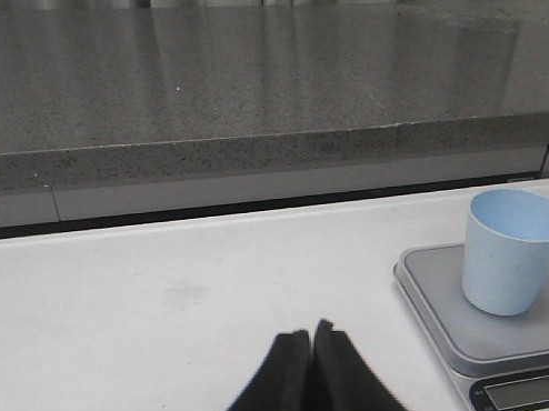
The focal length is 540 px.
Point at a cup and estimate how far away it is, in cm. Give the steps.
Pixel: (502, 261)
Edge pixels: (504, 314), (525, 191)
Span in the image = sqrt((525 - 504)^2 + (314 - 191)^2) = 125 px
True span: about 10.1 cm
Depth = focal length * true span / span in the image = 540 * 10.1 / 125 = 43.6 cm
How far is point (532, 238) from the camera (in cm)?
44.4
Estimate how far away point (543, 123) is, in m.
0.659
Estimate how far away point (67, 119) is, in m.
0.599
